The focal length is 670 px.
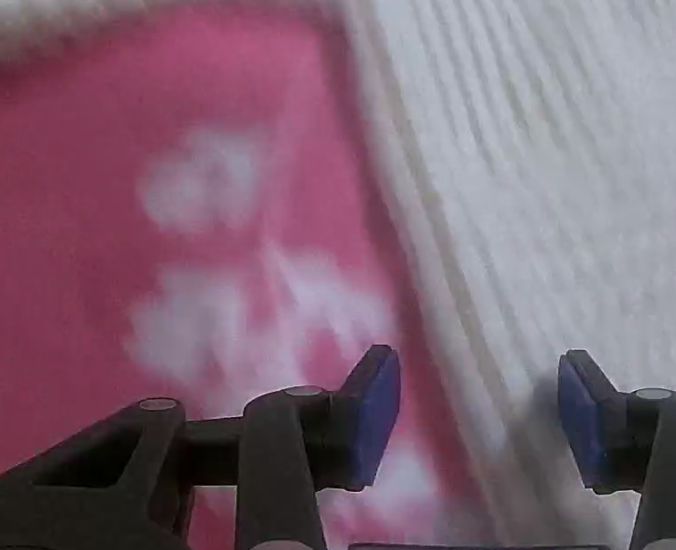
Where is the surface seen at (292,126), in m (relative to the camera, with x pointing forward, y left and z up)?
(0.219, 0.016, 0.049)

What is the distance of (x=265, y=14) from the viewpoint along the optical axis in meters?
0.243

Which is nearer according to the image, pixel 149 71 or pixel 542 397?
pixel 542 397

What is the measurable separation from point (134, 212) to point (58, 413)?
0.213ft

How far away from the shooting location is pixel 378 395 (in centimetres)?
12.0

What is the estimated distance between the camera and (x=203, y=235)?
19.7 cm

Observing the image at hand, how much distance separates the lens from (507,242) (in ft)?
0.655

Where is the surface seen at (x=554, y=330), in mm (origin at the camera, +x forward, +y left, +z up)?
(186, -62, -17)

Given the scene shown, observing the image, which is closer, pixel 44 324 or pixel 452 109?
pixel 44 324

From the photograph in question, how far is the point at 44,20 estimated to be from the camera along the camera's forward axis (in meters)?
0.230

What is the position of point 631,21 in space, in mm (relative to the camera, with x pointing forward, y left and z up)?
(255, -125, 110)

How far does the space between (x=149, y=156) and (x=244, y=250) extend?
0.154ft

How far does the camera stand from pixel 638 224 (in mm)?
207

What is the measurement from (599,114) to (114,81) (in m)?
0.177

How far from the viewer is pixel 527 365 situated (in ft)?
0.592

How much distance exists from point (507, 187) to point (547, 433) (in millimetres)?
81

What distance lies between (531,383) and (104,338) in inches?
4.67

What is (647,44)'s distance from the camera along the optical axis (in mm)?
250

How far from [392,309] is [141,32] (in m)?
0.141

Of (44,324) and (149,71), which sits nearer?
(44,324)

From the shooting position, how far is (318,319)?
18.7cm
